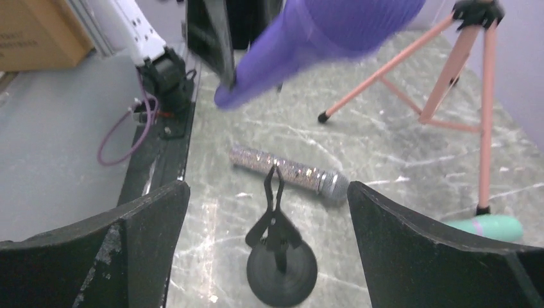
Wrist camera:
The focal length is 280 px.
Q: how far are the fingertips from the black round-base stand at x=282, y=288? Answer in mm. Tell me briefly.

Distance is 320 millimeters.

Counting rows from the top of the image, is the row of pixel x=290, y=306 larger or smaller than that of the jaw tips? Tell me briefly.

The row number is larger for pixel x=290, y=306.

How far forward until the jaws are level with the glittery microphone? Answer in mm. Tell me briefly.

About 186 millimeters along the axis.

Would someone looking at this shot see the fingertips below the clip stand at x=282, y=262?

No.

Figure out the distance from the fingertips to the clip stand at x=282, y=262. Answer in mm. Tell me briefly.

The clip stand at x=282, y=262 is 299 millimeters away.

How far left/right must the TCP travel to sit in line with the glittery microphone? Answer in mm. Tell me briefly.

I'd say 91 millimeters to the right.

